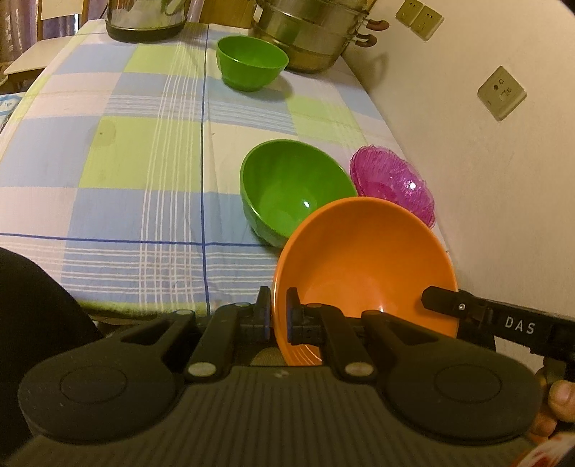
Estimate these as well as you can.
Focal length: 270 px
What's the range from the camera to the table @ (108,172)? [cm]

31 cm

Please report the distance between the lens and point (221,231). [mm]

330 mm

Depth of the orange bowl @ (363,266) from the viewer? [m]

0.22 m

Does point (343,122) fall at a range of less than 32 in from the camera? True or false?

true

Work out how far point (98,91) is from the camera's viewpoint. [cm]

36 cm

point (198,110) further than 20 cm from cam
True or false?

true

